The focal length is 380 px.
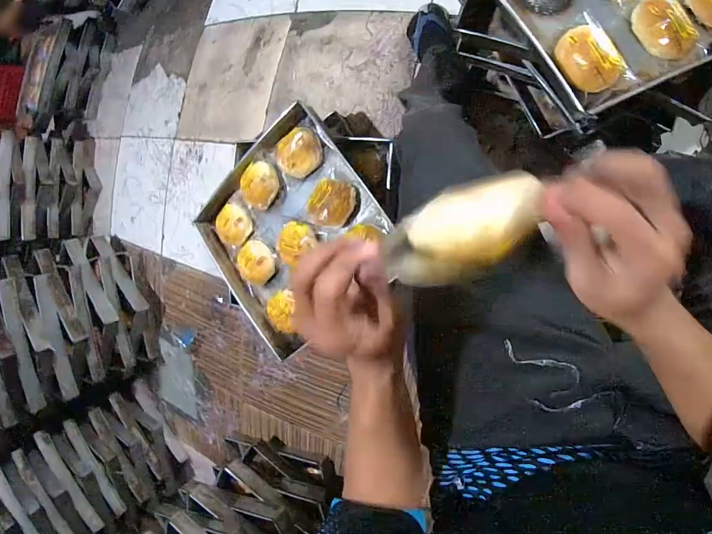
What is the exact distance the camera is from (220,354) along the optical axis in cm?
124.8

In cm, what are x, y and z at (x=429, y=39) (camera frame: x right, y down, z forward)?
(12.9, -48.2, 69.3)

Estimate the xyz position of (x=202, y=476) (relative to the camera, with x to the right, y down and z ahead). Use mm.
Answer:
(-763, 936, 1478)

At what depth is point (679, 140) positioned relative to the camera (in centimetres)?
63.2

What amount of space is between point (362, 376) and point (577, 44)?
46.5 centimetres

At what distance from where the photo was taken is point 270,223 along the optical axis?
34.36 inches

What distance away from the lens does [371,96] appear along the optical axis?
879mm

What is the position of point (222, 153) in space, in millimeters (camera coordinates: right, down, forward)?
(-426, -345, 1105)

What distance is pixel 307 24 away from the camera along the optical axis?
0.915m

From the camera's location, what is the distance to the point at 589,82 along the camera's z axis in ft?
1.220

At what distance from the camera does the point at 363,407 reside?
32.9 centimetres

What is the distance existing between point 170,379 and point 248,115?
3.528ft

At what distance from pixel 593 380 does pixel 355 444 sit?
0.789ft

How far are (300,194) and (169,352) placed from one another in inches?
38.27

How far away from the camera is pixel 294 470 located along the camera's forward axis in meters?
1.126

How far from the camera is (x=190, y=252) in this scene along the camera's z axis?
1225 mm
